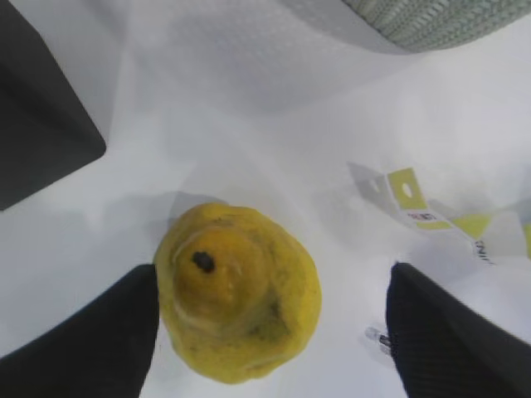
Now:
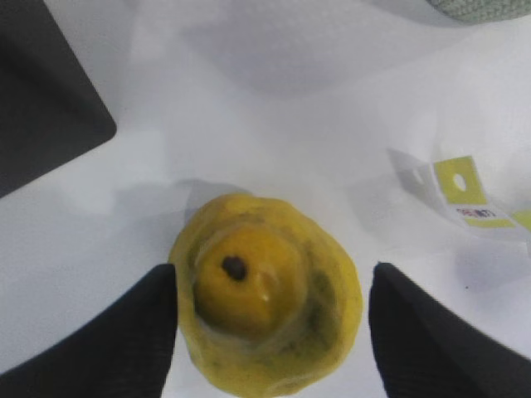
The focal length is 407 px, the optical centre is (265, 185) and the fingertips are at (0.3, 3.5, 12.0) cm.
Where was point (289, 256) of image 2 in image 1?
[251, 253]
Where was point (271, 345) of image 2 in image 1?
[238, 329]
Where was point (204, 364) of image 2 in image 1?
[183, 349]
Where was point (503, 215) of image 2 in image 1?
[441, 218]
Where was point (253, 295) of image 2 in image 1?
[220, 284]
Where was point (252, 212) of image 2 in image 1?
[224, 218]
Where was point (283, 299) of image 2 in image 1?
[246, 288]
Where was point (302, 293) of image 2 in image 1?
[263, 284]
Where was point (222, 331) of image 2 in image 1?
[196, 315]
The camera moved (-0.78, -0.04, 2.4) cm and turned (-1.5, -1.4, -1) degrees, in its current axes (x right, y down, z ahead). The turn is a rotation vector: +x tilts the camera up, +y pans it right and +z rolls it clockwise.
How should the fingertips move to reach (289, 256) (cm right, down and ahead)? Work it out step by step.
In image 1: (251, 253)
Lens distortion: small
Without the rotation = (251, 253) rotated by (1.5, 1.4, 1) degrees = (260, 242)
Shift in x = 260 - 289 = -29 px
Pixels from centre = 260 - 265 = -5 px
Depth = (focal length · move right - pixels from centre · move ahead) / shift = (407 · (-0.78) - (-5) · 2.4) / (-29) = (-317.46 - (-12)) / (-29) = -305.46 / (-29) = 10.5 cm
Right of the camera = (x - centre x) · depth / focal length = (289 - 265) · 10.5 / 407 = 0.6 cm
Down from the camera = (y - centre y) · depth / focal length = (256 - 185) · 10.5 / 407 = 1.8 cm
Offset = (right, down, depth) - fingertips = (0.6, 1.8, 10.5) - (0.3, 3.5, 12.0) = (0.3, -1.7, -1.5) cm
Between the fingers? no
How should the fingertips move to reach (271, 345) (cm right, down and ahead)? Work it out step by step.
In image 1: (238, 329)
Lens distortion: small
Without the rotation = (238, 329) rotated by (1.5, 1.4, 1) degrees = (246, 317)
Shift in y = 317 - 345 = -28 px
Pixels from centre = 317 - 185 = 132 px
Depth = (focal length · move down - pixels from centre · move ahead) / shift = (407 · (-0.04) - 132 · 2.4) / (-28) = (-16.28 - 316.8) / (-28) = -333.08 / (-28) = 11.9 cm
Right of the camera = (x - centre x) · depth / focal length = (271 - 265) · 11.9 / 407 = 0.2 cm
Down from the camera = (y - centre y) · depth / focal length = (345 - 185) · 11.9 / 407 = 4.7 cm
Offset = (right, down, depth) - fingertips = (0.2, 4.7, 11.9) - (0.3, 3.5, 12.0) = (-0.1, 1.2, -0.1) cm
Between the fingers? maybe
